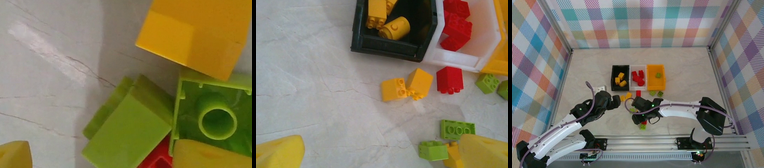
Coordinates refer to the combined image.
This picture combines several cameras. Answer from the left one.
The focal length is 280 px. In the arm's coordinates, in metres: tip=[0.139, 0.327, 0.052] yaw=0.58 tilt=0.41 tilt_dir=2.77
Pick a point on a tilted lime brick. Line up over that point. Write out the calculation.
Tilted lime brick: at (125, 137)
Going straight down, the gripper lands at: (107, 143)
Gap right in the image ≈ 0.006 m
Gap up in the image ≈ 0.004 m
Image right, in the arm's axes = (cos(yaw), sin(yaw)) = (cos(0.58), sin(0.58)) = (0.836, 0.548)
Image up, in the arm's axes = (-sin(yaw), cos(yaw)) = (-0.548, 0.836)
Move = gap right × image right + gap up × image up = 0.006 × (0.836, 0.548) + 0.004 × (-0.548, 0.836) = (0.003, 0.007) m
New position = tip + move = (0.139, 0.327) + (0.003, 0.007) = (0.142, 0.334) m
Length of the move = √(0.003² + 0.007²) = 0.008 m
Lined up to begin with (within 0.02 m)? 0.008 < 0.02, so yes
